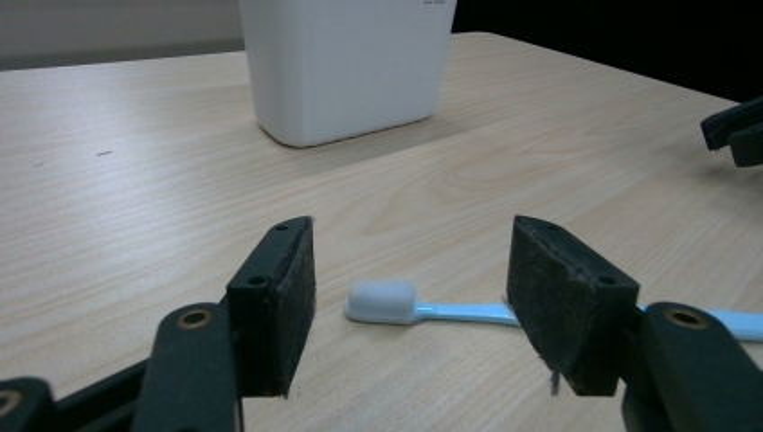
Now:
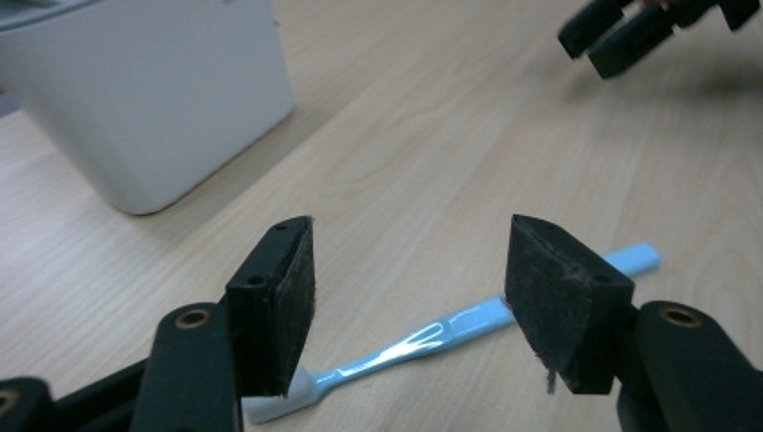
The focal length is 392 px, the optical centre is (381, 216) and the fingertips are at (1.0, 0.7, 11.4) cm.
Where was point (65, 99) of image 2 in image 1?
[286, 25]
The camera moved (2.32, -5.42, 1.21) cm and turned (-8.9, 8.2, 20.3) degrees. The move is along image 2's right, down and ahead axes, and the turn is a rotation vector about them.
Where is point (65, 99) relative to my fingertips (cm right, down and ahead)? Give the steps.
Same point in image 1: (286, 25)
Lens distortion: small
Without the rotation = (286, 25) rotated by (8.9, -8.2, -20.3) degrees = (130, -7)
Shift in y = -7 - 99 = -106 px
Pixels from centre = -7 - 216 = -223 px
Depth = (focal length * move down - pixels from centre * move ahead) / shift = (392 * (-5.42) - (-223) * 1.21) / (-106) = (-2124.64 - (-269.83)) / (-106) = -1854.81 / (-106) = 17.5 cm
Right of the camera ~ -14.3 cm
Down from the camera ~ -5.3 cm
Offset = (right, down, depth) - fingertips = (-14.3, -5.3, 17.5) - (1.0, 0.7, 11.4) = (-15.3, -6.0, 6.1) cm
Between the fingers? no
